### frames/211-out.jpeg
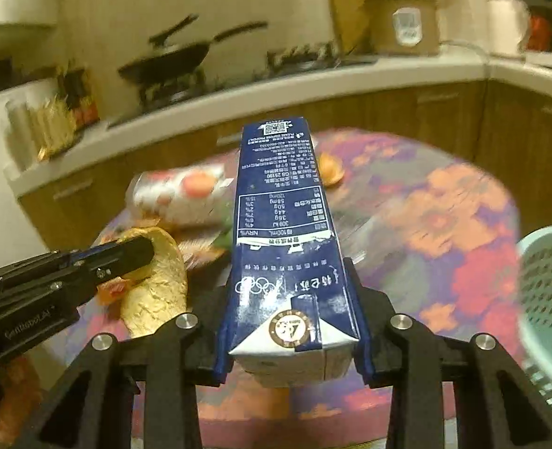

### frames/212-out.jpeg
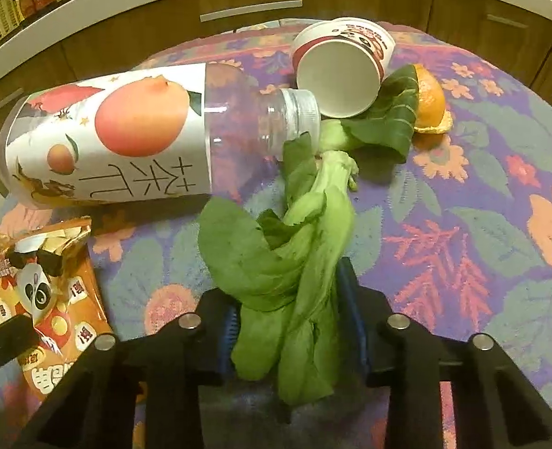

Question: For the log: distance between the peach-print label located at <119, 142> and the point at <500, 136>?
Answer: About 24.7 centimetres

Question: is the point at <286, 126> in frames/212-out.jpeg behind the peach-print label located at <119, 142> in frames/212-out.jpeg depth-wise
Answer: Yes

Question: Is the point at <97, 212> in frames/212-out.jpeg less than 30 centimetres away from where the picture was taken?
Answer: Yes

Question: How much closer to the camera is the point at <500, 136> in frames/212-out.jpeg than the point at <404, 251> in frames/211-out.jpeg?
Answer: 9.3 centimetres

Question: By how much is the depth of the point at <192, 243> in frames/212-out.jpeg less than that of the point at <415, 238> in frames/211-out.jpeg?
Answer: 11.5 centimetres

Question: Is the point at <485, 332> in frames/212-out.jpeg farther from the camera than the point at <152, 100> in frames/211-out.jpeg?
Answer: No

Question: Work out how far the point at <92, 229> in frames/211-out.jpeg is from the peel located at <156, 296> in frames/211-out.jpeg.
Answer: About 69.5 centimetres

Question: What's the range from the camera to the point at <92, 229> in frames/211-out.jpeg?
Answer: About 68.5 centimetres

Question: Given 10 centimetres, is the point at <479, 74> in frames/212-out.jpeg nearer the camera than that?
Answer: No

